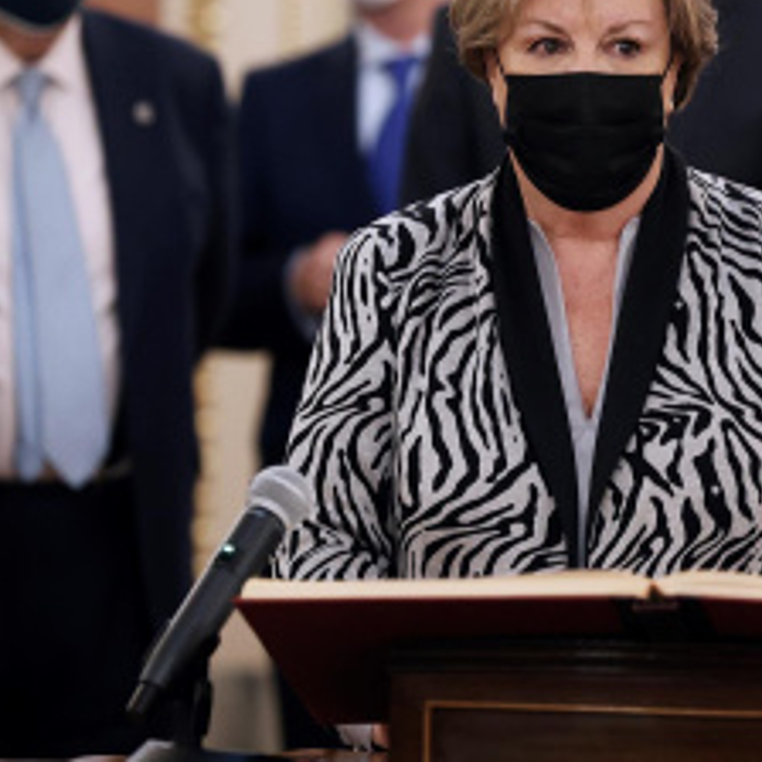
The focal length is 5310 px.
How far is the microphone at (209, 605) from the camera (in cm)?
469.6
